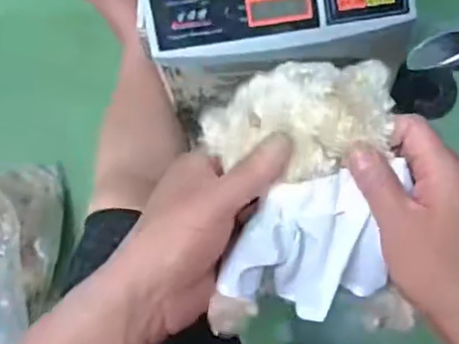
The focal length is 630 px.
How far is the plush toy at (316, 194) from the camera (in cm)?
40.3
